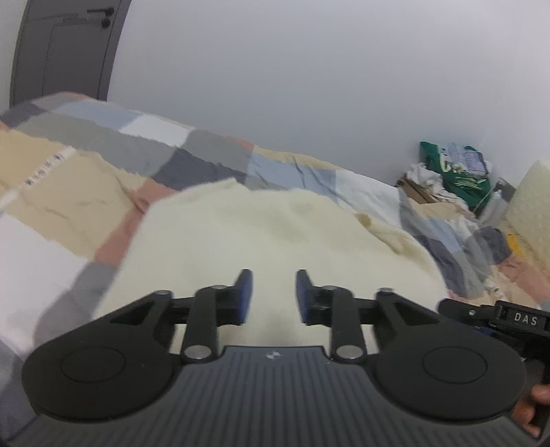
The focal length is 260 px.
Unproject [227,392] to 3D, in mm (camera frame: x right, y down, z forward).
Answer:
(-10, 38, 46)

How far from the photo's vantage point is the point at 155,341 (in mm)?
60

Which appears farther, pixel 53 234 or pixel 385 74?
pixel 385 74

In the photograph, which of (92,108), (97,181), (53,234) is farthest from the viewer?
(92,108)

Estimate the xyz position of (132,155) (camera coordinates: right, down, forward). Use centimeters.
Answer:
(-29.1, -12.2, 46.0)

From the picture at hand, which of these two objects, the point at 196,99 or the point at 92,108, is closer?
the point at 92,108

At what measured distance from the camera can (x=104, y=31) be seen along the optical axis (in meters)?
0.802

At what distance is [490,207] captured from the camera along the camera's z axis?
0.984 meters

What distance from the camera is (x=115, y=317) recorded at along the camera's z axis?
0.072m

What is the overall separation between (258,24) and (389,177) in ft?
3.303

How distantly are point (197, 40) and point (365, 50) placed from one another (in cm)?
75.8

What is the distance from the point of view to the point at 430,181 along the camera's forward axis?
3.533ft

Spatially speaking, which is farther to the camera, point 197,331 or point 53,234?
point 53,234

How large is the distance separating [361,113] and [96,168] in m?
1.116

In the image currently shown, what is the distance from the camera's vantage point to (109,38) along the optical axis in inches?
32.66

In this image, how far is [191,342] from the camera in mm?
64

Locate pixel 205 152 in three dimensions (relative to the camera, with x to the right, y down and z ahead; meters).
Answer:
(-0.166, -0.148, 0.584)

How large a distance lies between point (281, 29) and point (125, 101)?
0.807 m

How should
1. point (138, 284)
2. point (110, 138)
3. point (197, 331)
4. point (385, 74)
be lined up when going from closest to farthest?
1. point (197, 331)
2. point (138, 284)
3. point (110, 138)
4. point (385, 74)

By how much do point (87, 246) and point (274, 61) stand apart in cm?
104.8

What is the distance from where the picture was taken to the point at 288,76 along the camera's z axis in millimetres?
1027

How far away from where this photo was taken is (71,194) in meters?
0.304

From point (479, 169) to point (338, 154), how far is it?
2.512 feet
